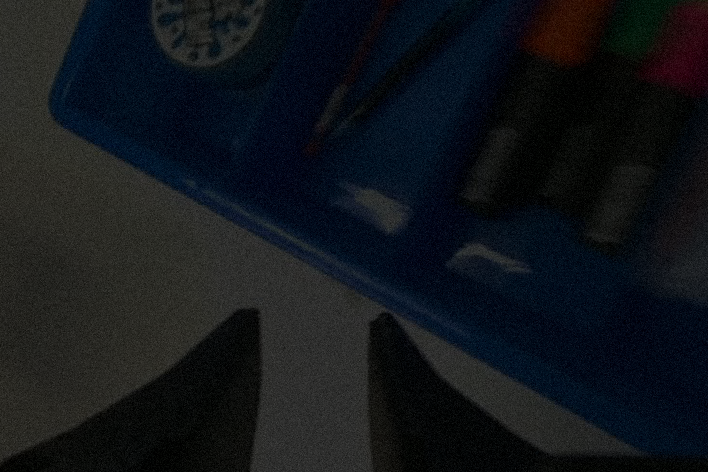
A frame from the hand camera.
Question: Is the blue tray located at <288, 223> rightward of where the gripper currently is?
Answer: nope

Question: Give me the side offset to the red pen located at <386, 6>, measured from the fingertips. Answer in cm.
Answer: right 2.6

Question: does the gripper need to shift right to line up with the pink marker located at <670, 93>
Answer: yep

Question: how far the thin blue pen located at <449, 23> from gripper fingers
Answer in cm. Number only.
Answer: 24.3

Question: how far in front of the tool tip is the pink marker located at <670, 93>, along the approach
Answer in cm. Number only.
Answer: 15.0

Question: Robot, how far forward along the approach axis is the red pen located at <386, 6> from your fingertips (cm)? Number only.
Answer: 23.8

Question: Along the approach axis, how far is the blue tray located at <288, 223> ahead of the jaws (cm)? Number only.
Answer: 11.5

